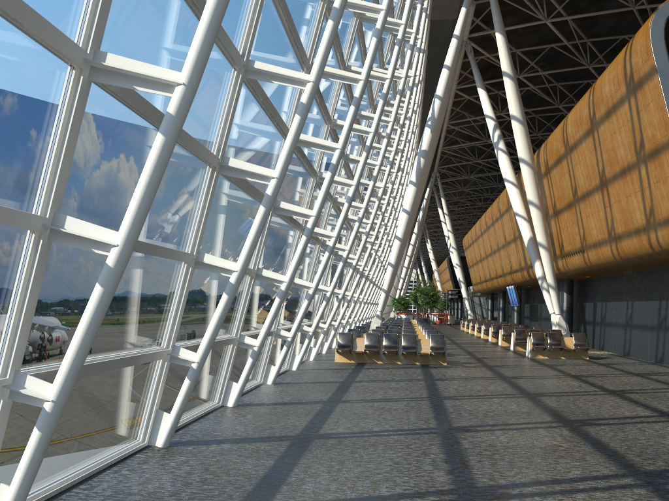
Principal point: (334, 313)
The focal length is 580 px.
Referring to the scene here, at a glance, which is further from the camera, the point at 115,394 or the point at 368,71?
the point at 368,71

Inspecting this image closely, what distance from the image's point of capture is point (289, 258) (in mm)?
11723

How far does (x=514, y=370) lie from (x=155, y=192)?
13.2m

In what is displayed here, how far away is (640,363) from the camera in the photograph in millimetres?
17952

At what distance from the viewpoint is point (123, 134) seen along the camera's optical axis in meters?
4.60

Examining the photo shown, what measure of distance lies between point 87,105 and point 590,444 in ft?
21.3

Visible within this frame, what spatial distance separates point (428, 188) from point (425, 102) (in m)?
19.8

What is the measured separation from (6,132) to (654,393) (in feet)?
39.0

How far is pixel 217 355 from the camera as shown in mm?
8658

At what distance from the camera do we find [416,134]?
90.3 ft

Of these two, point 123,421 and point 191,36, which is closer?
point 191,36

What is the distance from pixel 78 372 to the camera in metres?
3.87

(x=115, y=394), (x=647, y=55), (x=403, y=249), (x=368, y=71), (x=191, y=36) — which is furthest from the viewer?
(x=403, y=249)

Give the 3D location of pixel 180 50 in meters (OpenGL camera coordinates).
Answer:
(-1.37, 2.34, -5.12)

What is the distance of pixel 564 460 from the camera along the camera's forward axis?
20.6 feet

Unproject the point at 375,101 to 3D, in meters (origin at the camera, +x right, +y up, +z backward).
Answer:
(1.21, 6.27, -17.05)

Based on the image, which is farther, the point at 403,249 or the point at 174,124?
the point at 403,249

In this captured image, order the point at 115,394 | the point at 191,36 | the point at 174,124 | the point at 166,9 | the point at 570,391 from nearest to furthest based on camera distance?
the point at 174,124 < the point at 166,9 < the point at 191,36 < the point at 115,394 < the point at 570,391

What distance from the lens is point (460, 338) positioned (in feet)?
104

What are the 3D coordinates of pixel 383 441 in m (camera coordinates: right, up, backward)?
(0.60, -1.57, -7.01)

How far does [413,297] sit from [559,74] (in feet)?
86.2

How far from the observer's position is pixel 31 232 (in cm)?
384

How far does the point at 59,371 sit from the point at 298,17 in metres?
6.40
